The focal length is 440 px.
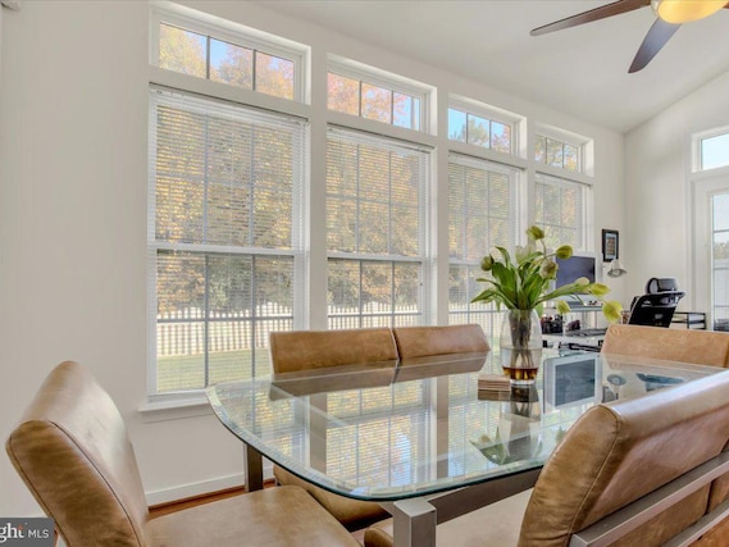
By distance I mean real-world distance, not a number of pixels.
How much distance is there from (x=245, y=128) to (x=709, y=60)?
395 cm

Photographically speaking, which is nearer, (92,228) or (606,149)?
(92,228)

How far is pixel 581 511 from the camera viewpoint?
0.67m

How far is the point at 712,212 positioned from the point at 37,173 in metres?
5.18

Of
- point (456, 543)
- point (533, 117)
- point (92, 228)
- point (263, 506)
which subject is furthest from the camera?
point (533, 117)

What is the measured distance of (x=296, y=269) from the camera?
2.80 m

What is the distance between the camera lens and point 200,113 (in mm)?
2507

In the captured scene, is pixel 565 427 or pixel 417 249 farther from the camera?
pixel 417 249

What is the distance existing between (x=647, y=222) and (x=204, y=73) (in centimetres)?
438

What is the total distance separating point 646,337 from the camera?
2292 mm

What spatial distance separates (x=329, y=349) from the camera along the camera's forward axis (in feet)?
6.67

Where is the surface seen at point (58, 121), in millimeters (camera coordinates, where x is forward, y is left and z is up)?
(2128, 1466, 731)

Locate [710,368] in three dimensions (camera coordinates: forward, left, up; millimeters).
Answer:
(1871, -1516, -415)

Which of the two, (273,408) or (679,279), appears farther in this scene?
(679,279)

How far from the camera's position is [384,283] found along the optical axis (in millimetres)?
3163

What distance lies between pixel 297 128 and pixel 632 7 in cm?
188

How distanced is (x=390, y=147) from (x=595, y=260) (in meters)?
2.51

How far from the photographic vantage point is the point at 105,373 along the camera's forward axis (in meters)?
2.22

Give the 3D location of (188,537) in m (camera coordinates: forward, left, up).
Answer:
(1.12, 0.45, -0.67)

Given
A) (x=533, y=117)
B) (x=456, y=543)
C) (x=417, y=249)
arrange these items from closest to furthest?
(x=456, y=543) < (x=417, y=249) < (x=533, y=117)

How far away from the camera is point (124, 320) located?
7.39 ft

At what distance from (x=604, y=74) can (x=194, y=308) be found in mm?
3730

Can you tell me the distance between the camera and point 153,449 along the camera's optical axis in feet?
7.59
